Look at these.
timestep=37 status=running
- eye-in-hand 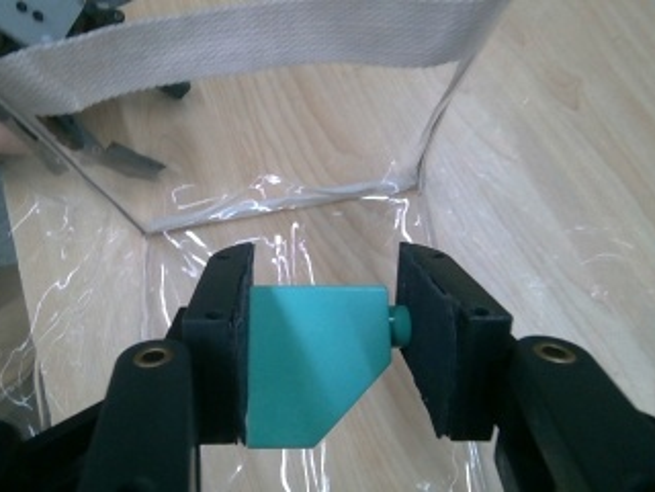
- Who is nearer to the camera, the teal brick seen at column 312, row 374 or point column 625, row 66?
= teal brick seen at column 312, row 374
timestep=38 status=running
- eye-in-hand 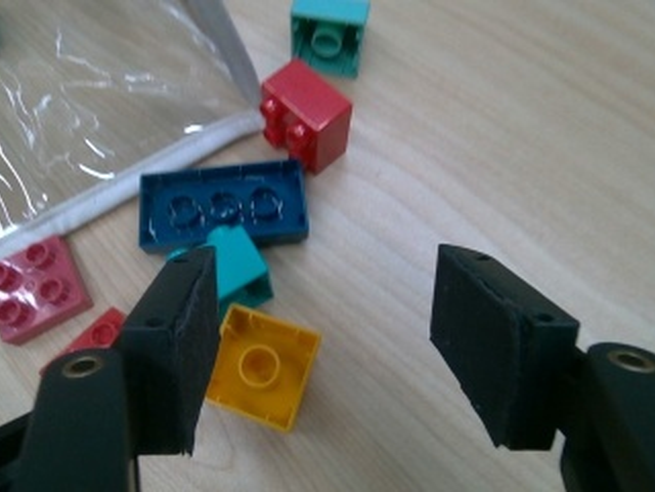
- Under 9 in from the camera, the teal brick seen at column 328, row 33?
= yes
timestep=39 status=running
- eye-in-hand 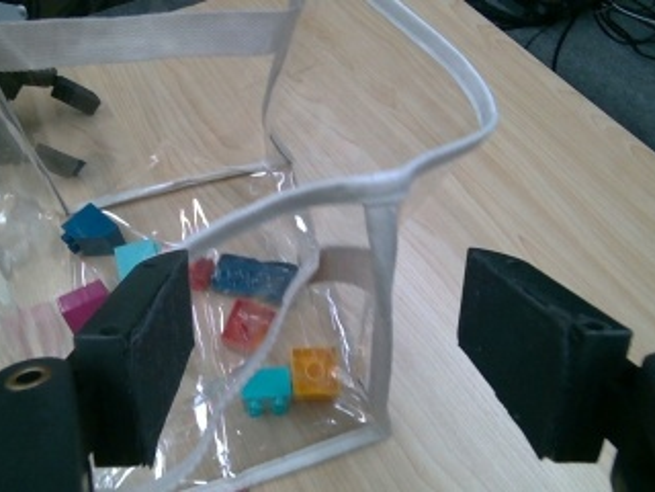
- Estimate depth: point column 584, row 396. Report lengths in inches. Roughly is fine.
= 3
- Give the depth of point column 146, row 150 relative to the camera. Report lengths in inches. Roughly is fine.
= 16
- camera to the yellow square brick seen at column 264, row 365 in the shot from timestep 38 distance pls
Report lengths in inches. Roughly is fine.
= 6
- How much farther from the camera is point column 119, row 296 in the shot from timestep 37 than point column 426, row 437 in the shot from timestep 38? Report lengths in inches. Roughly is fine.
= 5
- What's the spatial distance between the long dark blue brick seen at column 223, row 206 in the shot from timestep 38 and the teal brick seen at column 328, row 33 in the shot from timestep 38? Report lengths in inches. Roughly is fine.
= 3
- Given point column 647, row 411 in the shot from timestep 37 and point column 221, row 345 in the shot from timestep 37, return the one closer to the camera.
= point column 221, row 345 in the shot from timestep 37
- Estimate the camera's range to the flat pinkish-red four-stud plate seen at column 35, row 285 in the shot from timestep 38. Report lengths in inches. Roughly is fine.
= 6
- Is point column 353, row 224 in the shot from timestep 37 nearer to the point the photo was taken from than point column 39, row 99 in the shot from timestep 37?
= no
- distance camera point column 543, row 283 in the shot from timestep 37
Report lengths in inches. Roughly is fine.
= 12
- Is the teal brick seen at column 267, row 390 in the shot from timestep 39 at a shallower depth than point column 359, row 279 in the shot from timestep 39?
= no
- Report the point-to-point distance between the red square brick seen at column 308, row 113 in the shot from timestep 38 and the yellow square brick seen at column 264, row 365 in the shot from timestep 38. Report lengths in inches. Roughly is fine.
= 4
